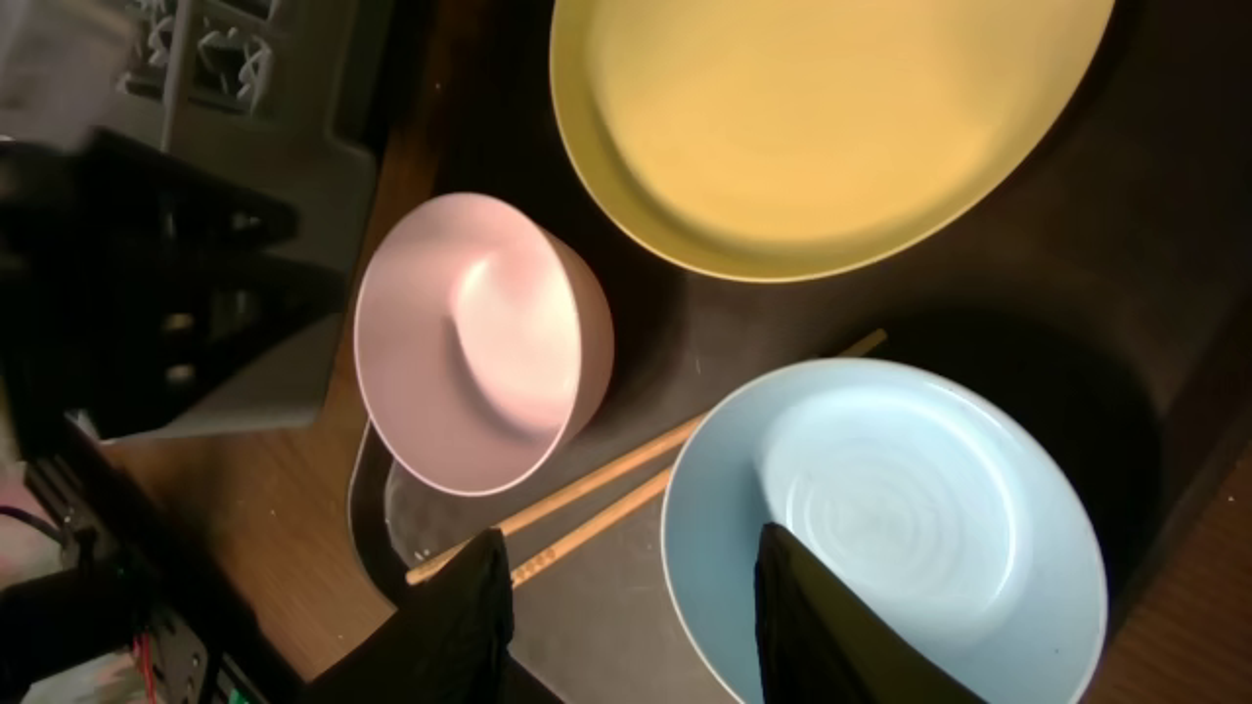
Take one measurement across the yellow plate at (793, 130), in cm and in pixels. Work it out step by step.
Real size ≈ 16.5 cm
Opposite edges: (564, 140), (1037, 140)
Size in pixels = 1037 − 564 = 473 px
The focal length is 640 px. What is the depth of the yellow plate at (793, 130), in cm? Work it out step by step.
Distance = focal length × real size ÷ size in pixels = 640 × 16.5 ÷ 473 = 22.3 cm
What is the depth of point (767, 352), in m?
0.239
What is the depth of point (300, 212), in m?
0.317
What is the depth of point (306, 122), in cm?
30.5
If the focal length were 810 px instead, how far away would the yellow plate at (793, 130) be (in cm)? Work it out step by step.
Distance = focal length × real size ÷ size in pixels = 810 × 16.5 ÷ 473 = 28.3 cm
